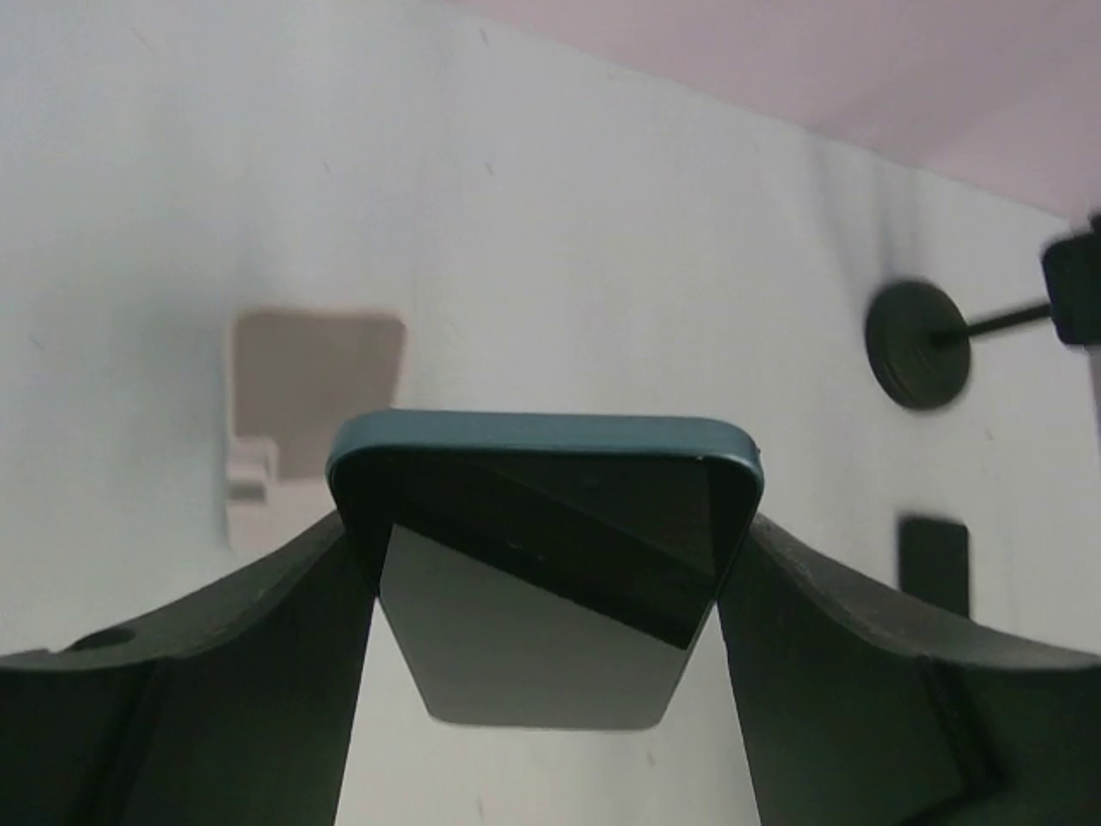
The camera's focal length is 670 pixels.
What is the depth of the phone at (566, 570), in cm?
12.9
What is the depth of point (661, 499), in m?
0.110
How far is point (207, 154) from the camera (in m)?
0.341
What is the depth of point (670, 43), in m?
0.446
